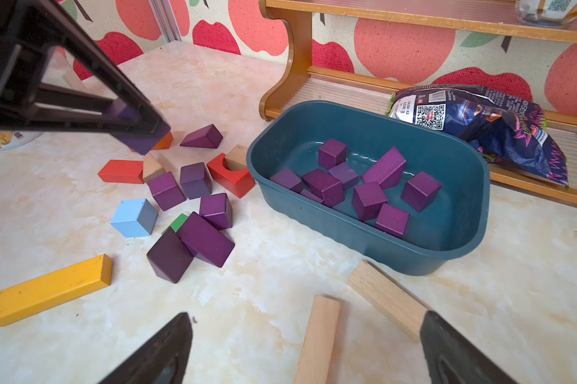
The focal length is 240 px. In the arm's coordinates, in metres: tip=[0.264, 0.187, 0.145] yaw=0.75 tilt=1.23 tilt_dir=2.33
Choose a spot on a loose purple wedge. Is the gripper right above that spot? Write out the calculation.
Loose purple wedge: pixel (201, 136)
Going straight down, the gripper lands at: (308, 376)
Error right in the image ≈ -0.164 m
Error up in the image ≈ 0.282 m
Image right, in the arm's axes = (cos(yaw), sin(yaw)) = (cos(0.75), sin(0.75)) = (0.732, 0.682)
Image up, in the arm's axes = (-sin(yaw), cos(yaw)) = (-0.682, 0.732)
Move = error right × image right + error up × image up = -0.164 × (0.732, 0.682) + 0.282 × (-0.682, 0.732) = (-0.312, 0.095) m
Goal = tip + move = (0.264, 0.187) + (-0.312, 0.095) = (-0.048, 0.282) m
Length of the move = √((-0.312)² + 0.095²) = 0.326 m
Lined up (within 0.02 m)? 0.326 ≥ 0.02, so no
